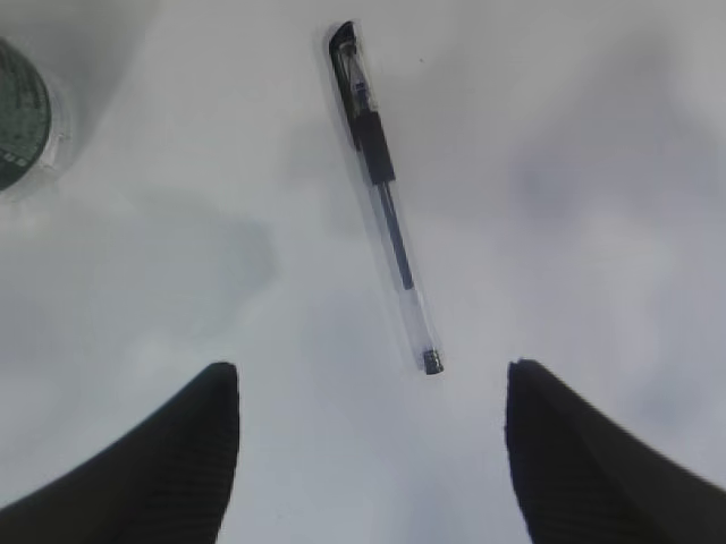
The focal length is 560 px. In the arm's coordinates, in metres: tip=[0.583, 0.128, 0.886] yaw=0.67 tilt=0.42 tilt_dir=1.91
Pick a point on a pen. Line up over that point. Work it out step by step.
Pen: pixel (346, 56)
Where the gripper would land: (332, 334)
Gap right in the image ≈ 0.005 m
Gap up in the image ≈ 0.117 m
Image right, in the arm's axes = (cos(yaw), sin(yaw)) = (cos(0.67), sin(0.67)) = (0.784, 0.621)
Image up, in the arm's axes = (-sin(yaw), cos(yaw)) = (-0.621, 0.784)
Move = gap right × image right + gap up × image up = 0.005 × (0.784, 0.621) + 0.117 × (-0.621, 0.784) = (-0.069, 0.095) m
Target = tip + move = (0.583, 0.128) + (-0.069, 0.095) = (0.514, 0.223) m
Distance to move = √((-0.069)² + 0.095²) = 0.117 m
Lined up before the move (within 0.02 m)? 0.117 ≥ 0.02, so no
